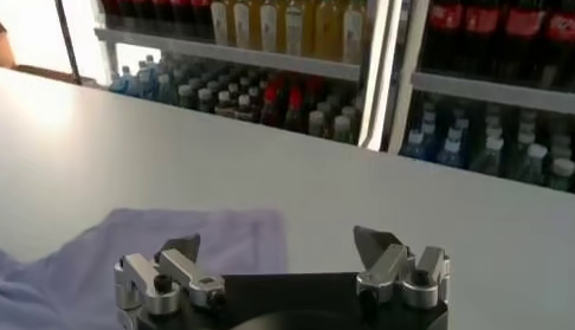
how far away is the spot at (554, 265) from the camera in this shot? 303 millimeters.
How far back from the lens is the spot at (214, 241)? Looks like 317 millimeters.
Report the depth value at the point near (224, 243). I'd say 316 millimeters.
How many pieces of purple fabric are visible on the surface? One piece.
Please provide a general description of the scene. A two-jawed gripper is positioned above a pale, smooth surface, on which a piece of light purple fabric lies at the lower left. Behind the surface stand shelves filled with bottled drinks in various colours. Bright light enters from the upper left.
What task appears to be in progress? The gripper appears to be about to handle or fold the purple fabric.
